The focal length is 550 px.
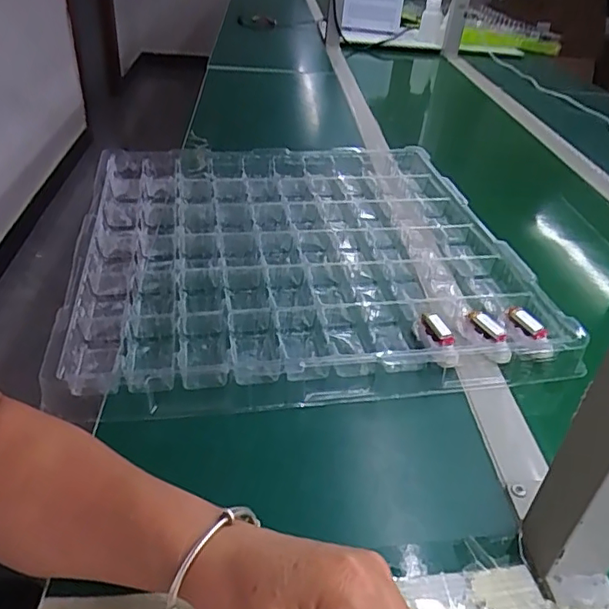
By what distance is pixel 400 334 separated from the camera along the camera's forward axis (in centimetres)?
53.6

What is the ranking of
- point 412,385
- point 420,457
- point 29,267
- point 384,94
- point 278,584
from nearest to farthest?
point 278,584 → point 420,457 → point 412,385 → point 384,94 → point 29,267

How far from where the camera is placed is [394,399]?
461 mm

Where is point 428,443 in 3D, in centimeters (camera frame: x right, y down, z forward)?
(9.7, 10.9, 43.3)

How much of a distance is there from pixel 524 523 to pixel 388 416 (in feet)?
0.41

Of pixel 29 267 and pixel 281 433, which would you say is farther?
pixel 29 267

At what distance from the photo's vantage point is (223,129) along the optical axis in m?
1.30

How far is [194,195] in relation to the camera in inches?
29.38

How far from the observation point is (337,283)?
59.5 cm

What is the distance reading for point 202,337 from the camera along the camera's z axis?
0.51 metres

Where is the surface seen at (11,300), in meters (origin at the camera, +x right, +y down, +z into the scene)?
(-0.974, -0.014, 1.838)

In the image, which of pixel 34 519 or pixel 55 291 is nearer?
pixel 34 519

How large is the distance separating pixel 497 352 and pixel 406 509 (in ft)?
0.60

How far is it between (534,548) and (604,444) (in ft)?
0.33

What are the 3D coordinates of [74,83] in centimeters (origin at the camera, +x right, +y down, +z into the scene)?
(-108.1, -103.8, 259.7)

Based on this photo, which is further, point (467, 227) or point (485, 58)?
point (485, 58)

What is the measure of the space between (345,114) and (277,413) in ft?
2.82

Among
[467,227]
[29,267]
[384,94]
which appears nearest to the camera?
[467,227]

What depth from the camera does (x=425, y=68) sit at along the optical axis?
5.536ft

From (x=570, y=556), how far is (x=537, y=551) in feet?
0.07

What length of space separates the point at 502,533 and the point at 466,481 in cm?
4.5

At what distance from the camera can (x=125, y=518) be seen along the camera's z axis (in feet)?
0.93

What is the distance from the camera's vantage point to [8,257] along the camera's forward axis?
1881 millimetres
